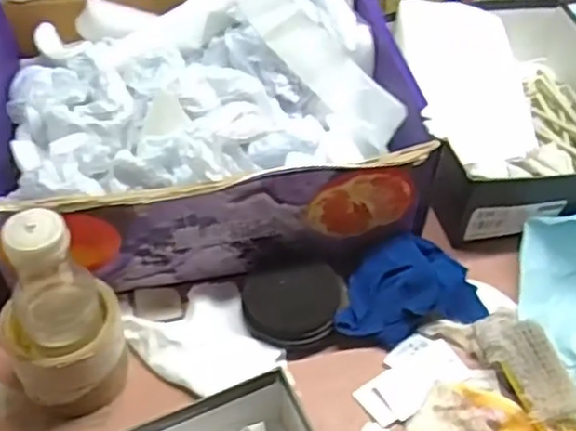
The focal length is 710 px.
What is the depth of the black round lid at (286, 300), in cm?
65.6
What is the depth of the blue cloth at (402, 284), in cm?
67.4
